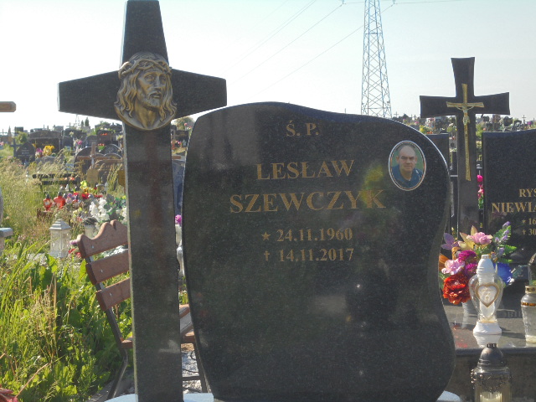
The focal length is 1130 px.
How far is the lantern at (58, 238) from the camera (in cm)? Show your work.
Opposite edges: (59, 218), (59, 258)
Real size ~ 29.3 cm
Size in pixels = 258 - 218 = 40 px
Depth = focal length * real size / size in pixels = 1130 * 29.3 / 40 = 827.7 cm
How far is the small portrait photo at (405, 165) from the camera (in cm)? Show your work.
Opposite edges: (407, 141), (407, 190)
Real size ~ 12.3 cm
Size in pixels = 190 - 141 = 49 px
Depth = focal length * real size / size in pixels = 1130 * 12.3 / 49 = 283.7 cm
